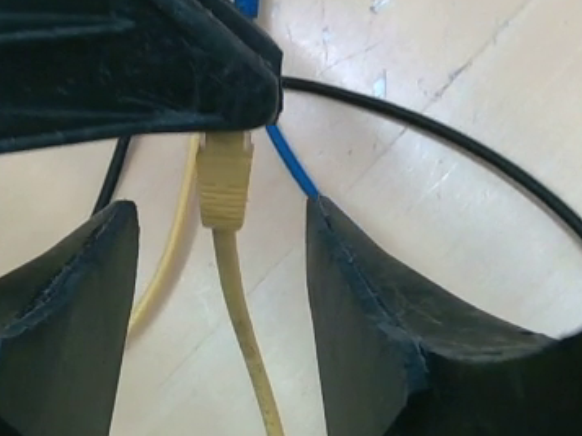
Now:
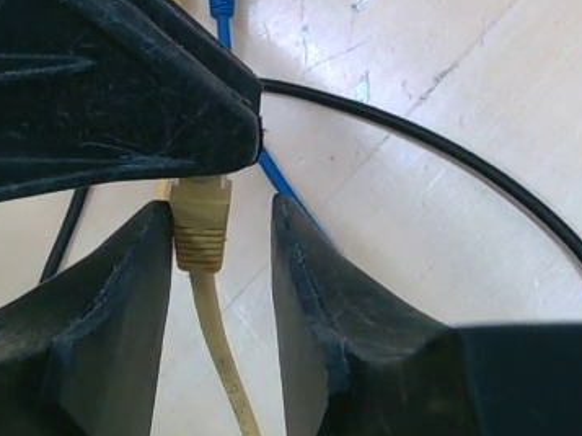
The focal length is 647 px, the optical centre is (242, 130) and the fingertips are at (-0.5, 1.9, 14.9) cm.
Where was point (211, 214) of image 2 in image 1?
[234, 171]
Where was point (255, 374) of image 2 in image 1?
[275, 359]
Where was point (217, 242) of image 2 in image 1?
[239, 200]
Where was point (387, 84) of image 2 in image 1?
[403, 81]
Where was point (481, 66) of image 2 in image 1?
[494, 64]
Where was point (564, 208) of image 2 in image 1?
[575, 199]
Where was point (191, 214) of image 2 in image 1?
[215, 172]
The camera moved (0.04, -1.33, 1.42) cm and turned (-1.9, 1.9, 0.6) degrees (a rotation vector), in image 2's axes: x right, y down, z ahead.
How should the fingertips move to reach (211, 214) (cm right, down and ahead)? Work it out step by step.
In image 1: (234, 171)
Lens distortion: small
Without the rotation = (234, 171) rotated by (1.9, -1.9, -0.6) degrees = (213, 150)
Parallax in y = 150 - 214 = -64 px
Pixels from centre = 150 - 130 = 20 px
Depth = (focal length * move down - pixels from centre * move ahead) / parallax = (647 * (-1.33) - 20 * 1.42) / (-64) = (-860.51 - 28.4) / (-64) = -888.91 / (-64) = 13.9 cm
Right of the camera = (x - centre x) * depth / focal length = (211 - 242) * 13.9 / 647 = -0.7 cm
Down from the camera = (y - centre y) * depth / focal length = (214 - 130) * 13.9 / 647 = 1.8 cm
From the fingertips = (right, down, depth) - fingertips = (-0.7, 1.8, 13.9) - (-0.5, 1.9, 14.9) = (-0.2, -0.1, -1.0) cm
Between the fingers? yes
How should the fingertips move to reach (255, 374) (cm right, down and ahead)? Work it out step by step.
In image 1: (275, 359)
Lens distortion: small
Without the rotation = (275, 359) rotated by (1.9, -1.9, -0.6) degrees = (256, 335)
Parallax in y = 335 - 374 = -39 px
Pixels from centre = 335 - 130 = 205 px
Depth = (focal length * move down - pixels from centre * move ahead) / parallax = (647 * (-1.33) - 205 * 1.42) / (-39) = (-860.51 - 291.1) / (-39) = -1151.61 / (-39) = 29.5 cm
Right of the camera = (x - centre x) * depth / focal length = (255 - 242) * 29.5 / 647 = 0.6 cm
Down from the camera = (y - centre y) * depth / focal length = (374 - 130) * 29.5 / 647 = 11.1 cm
From the fingertips = (right, down, depth) - fingertips = (0.6, 11.1, 29.5) - (-0.5, 1.9, 14.9) = (1.1, 9.2, 14.6) cm
Between the fingers? no
